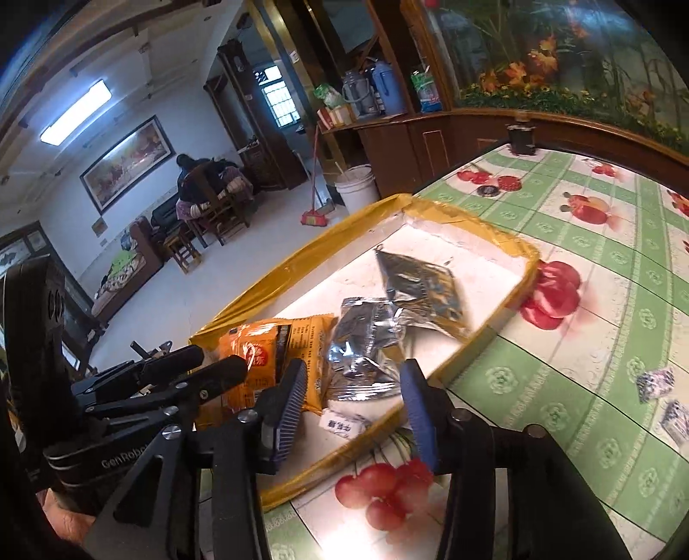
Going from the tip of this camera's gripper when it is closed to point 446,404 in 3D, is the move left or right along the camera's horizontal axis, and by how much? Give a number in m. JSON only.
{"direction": "right", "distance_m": 0.030}

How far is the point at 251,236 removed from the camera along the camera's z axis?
2.700 meters

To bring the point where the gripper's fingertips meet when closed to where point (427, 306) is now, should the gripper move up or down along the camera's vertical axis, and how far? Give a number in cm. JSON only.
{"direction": "up", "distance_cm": 3.0}

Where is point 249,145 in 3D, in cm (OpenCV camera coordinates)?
(-161.2, -238.4, 348.2)

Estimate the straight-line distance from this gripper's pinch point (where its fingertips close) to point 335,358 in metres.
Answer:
0.066

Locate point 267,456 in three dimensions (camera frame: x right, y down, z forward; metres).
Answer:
(-0.024, 0.045, 0.063)

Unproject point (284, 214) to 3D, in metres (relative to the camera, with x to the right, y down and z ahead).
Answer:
(-0.745, -0.910, 2.789)

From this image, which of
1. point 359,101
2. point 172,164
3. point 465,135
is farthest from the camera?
point 172,164

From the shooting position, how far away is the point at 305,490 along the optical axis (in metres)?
0.137

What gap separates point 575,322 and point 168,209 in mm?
4899

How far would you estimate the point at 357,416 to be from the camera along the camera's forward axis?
0.173 m

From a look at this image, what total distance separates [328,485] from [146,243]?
4650 millimetres

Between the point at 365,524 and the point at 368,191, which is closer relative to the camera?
the point at 365,524

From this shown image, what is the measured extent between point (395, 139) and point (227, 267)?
1918 mm

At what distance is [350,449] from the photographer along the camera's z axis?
0.129 meters

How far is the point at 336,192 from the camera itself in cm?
231.8

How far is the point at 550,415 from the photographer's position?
0.121 meters

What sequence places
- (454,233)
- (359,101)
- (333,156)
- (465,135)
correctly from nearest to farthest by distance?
(454,233) → (465,135) → (359,101) → (333,156)

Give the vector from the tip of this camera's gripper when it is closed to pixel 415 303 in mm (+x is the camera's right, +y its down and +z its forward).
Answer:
(42, -32, 47)

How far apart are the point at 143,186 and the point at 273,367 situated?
521.6cm

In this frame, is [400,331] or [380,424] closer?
[380,424]

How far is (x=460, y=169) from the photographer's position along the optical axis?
38.0 centimetres

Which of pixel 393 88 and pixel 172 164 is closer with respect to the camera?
pixel 393 88

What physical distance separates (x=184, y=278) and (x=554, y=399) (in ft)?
11.005

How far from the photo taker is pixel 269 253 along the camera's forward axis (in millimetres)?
2214

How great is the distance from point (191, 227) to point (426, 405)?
12.054ft

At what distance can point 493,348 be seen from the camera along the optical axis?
0.173 metres
